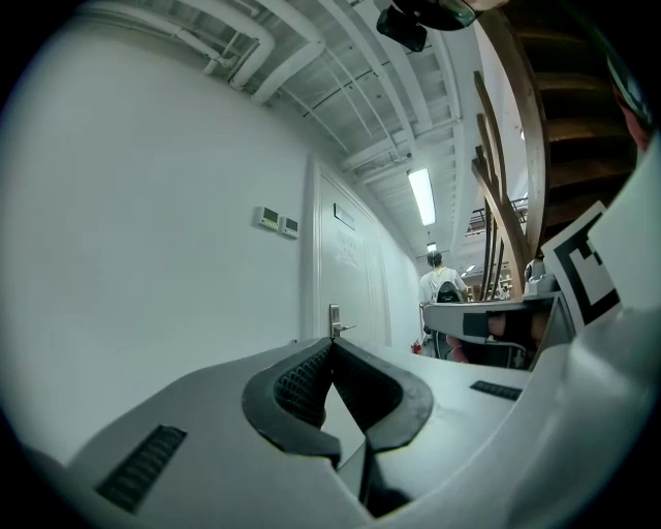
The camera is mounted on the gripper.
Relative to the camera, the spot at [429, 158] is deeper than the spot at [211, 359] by one hundred nine centimetres.
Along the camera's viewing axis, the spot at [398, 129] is ninety-four centimetres out.
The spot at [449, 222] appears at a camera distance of two hundred eighty-two centimetres.
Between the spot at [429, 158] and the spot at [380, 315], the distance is one hundred eighty-five centimetres.
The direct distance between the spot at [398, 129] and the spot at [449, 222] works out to two hundred seventy-five centimetres.
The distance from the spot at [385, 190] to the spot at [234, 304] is two hundred twenty-six centimetres.
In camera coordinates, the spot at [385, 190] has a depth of two hundred four centimetres.
